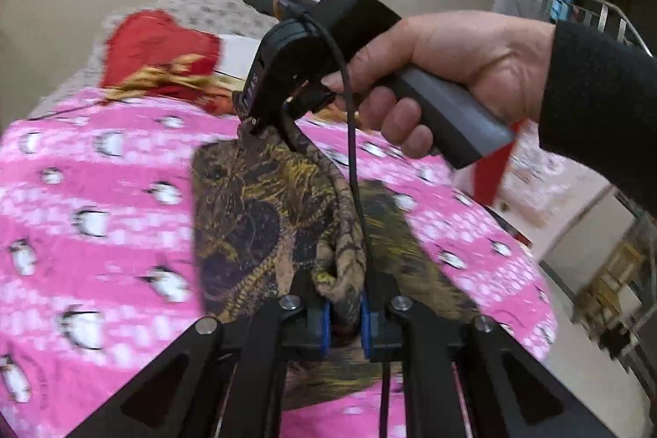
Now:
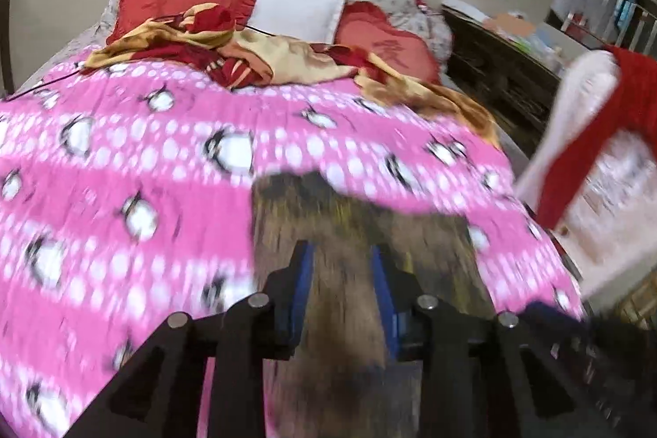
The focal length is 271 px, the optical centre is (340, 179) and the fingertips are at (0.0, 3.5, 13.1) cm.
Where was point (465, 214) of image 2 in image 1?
[393, 187]
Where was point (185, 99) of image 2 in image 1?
[190, 121]
